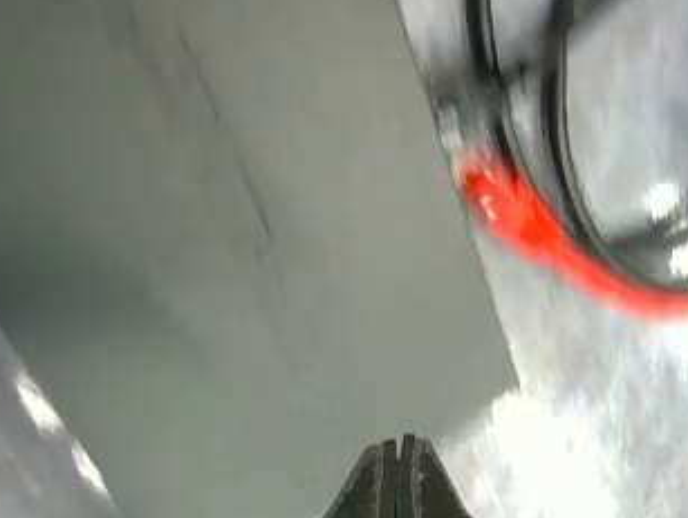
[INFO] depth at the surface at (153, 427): 0.19 m.
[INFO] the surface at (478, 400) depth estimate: 0.22 m.
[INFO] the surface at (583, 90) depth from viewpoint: 0.24 m.
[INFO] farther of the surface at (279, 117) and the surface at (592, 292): The surface at (592, 292).
